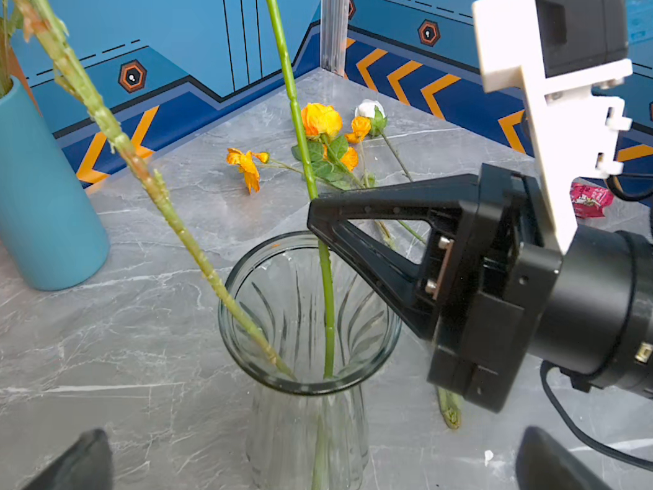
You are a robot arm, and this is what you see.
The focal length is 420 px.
If x were measured leftward from the right edge, which of the blue vase and the image centre would have the higher x, the centre or the object?
the object
To push the blue vase off the nearer of the photo's left and right edges, which side of it do I poke, left or right?
right
